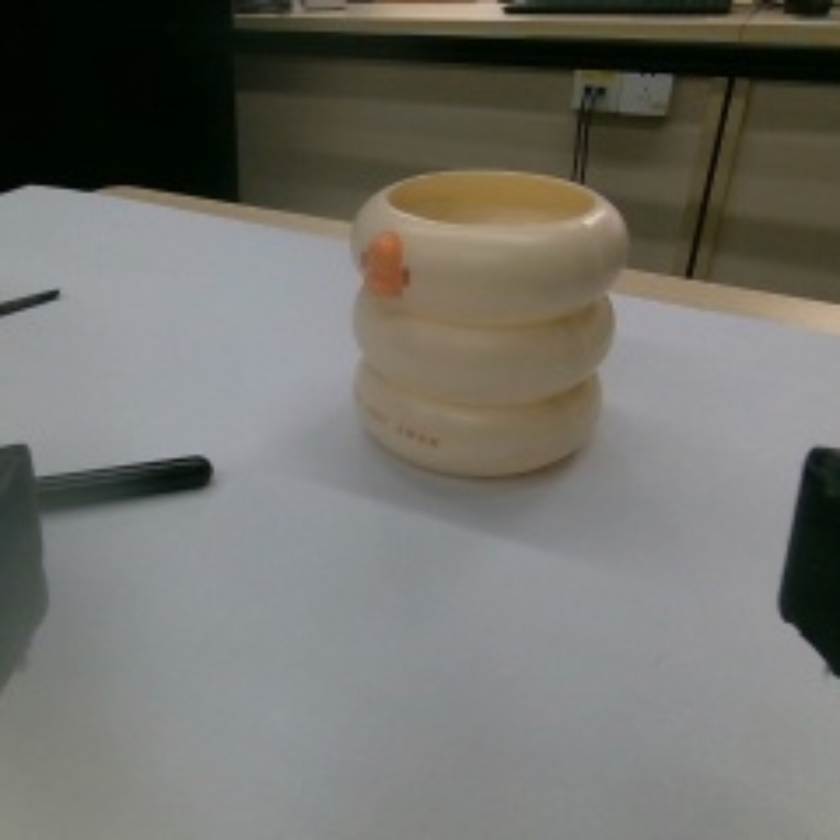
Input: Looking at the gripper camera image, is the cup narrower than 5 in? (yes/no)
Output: yes
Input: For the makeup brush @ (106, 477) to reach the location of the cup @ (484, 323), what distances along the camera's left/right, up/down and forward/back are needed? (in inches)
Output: 5.4 in right, 2.2 in up, 1.1 in back
